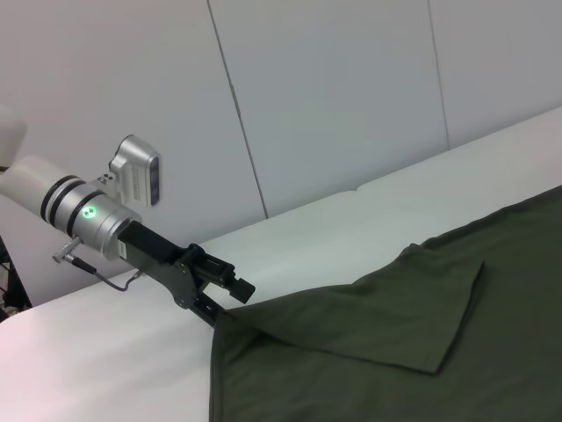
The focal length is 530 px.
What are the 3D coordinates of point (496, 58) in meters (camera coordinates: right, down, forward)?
(0.401, -0.293, 1.023)

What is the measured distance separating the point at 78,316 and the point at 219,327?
259 millimetres

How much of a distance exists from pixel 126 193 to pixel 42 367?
0.234 meters

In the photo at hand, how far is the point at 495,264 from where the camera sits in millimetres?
569

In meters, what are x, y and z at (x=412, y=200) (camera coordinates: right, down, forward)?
(0.196, -0.019, 0.829)

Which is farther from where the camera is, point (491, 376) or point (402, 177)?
point (402, 177)

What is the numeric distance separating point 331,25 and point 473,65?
1.016ft

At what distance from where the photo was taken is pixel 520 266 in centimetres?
55.0

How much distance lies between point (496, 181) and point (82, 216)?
59.7 centimetres

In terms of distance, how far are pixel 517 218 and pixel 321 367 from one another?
34.0 centimetres

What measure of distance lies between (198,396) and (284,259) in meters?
0.273

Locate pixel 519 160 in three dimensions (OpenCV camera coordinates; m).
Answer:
(0.376, -0.084, 0.866)

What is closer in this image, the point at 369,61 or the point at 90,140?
the point at 90,140

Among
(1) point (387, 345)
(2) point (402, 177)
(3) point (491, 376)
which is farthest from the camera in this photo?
(2) point (402, 177)

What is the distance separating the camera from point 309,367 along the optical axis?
1.578 feet

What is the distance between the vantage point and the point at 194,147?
0.853 meters

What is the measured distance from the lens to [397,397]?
0.415 m

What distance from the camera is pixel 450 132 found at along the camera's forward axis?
1035 millimetres

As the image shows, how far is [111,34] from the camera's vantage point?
2.485ft

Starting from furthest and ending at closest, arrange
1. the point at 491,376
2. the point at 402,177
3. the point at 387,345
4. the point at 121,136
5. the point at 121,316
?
1. the point at 402,177
2. the point at 121,136
3. the point at 121,316
4. the point at 387,345
5. the point at 491,376

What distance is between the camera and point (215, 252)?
2.708 feet

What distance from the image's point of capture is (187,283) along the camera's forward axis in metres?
0.527

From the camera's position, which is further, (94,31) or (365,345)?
(94,31)
